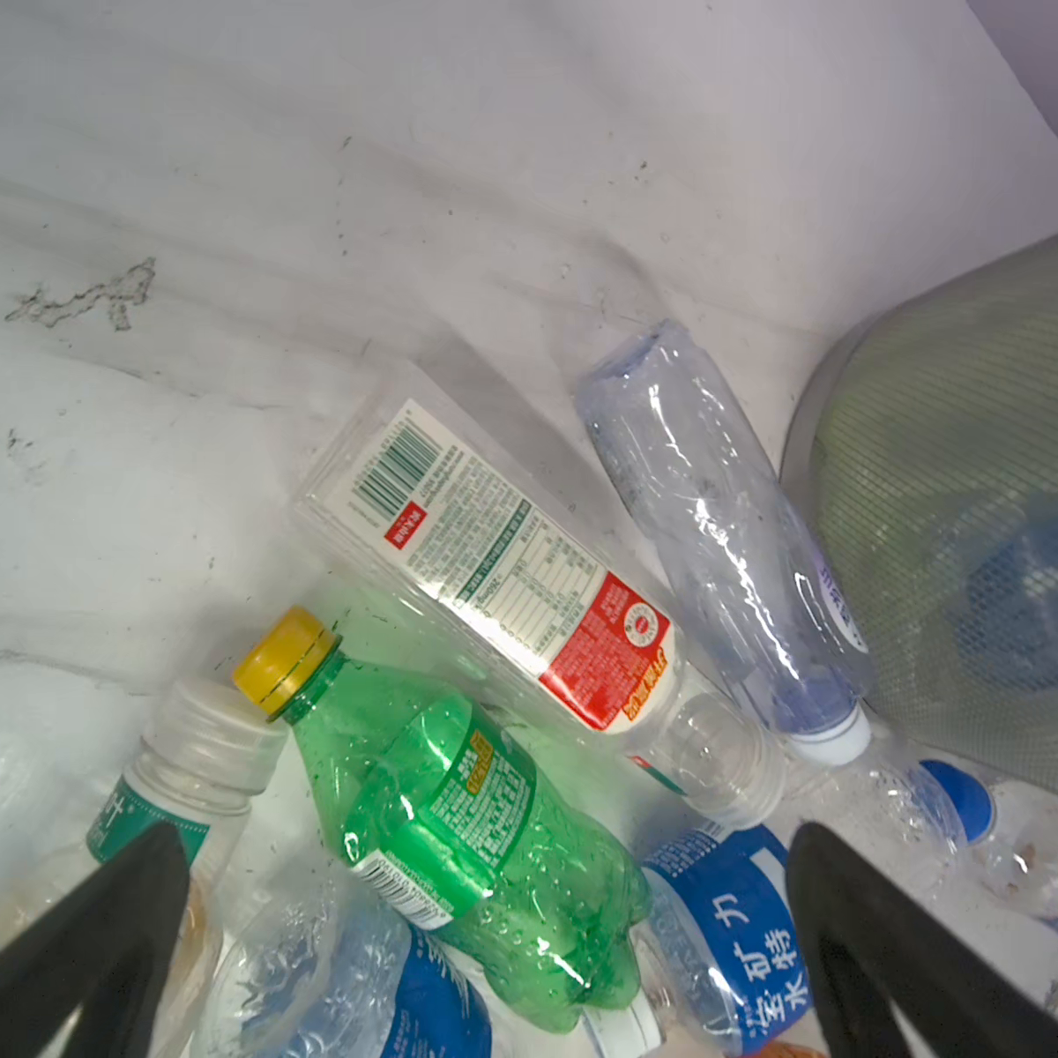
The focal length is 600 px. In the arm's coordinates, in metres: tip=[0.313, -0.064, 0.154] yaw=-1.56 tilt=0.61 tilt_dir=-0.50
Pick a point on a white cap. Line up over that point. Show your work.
White cap: pixel (210, 729)
Where the gripper would land: (389, 718)
Error right in the image: about -0.050 m
Error up in the image: about -0.001 m
Image right, in the arm's axes = (cos(yaw), sin(yaw)) = (cos(-1.56), sin(-1.56)) = (0.011, -1.000)
Image up, in the arm's axes = (-sin(yaw), cos(yaw)) = (1.000, 0.011)
Move = error right * image right + error up * image up = -0.050 * (0.011, -1.000) + (-0.001) * (1.000, 0.011) = (-0.002, 0.050) m
Goal = tip + move = (0.313, -0.064) + (-0.002, 0.050) = (0.311, -0.014) m
Distance to move = sqrt((-0.002)^2 + 0.050^2) = 0.050 m
Lined up before moving (within 0.02 m)? 0.050 >= 0.02, so no
